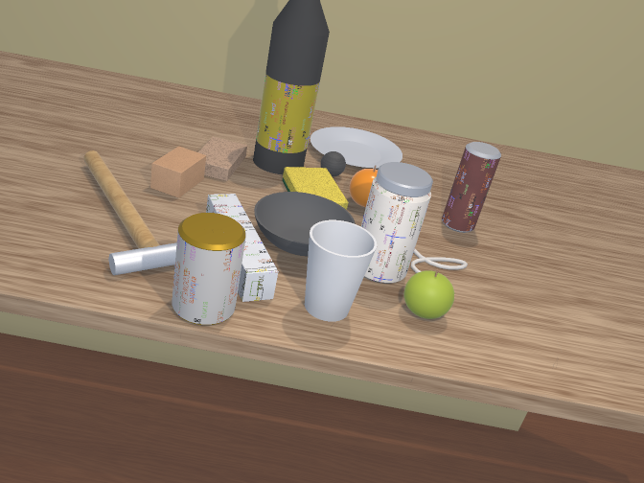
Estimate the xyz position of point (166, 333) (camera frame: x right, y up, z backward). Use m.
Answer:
(-0.176, -0.104, -0.737)

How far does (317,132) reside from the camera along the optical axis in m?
1.238

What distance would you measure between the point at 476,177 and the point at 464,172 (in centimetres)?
2.0

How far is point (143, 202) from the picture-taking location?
939 mm

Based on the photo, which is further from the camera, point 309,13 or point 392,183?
point 309,13

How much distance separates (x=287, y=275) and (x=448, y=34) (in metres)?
0.730

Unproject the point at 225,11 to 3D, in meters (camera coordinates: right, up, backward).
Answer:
(-0.196, 0.468, -1.332)

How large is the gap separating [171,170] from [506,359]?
1.722ft

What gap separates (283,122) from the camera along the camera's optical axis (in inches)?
41.25

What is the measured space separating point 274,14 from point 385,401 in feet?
3.576

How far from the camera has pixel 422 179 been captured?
826 mm

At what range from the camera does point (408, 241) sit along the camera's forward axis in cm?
84.7

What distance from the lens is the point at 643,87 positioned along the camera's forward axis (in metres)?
1.378

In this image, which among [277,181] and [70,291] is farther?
[277,181]

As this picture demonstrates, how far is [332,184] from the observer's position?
1044mm

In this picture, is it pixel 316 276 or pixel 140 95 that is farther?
pixel 140 95

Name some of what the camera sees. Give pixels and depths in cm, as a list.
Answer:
- bowl (295, 218): 96.1 cm
- jar (396, 218): 82.2 cm
- ball (333, 163): 109.7 cm
- plate (356, 146): 124.7 cm

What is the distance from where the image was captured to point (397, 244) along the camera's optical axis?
84.3cm
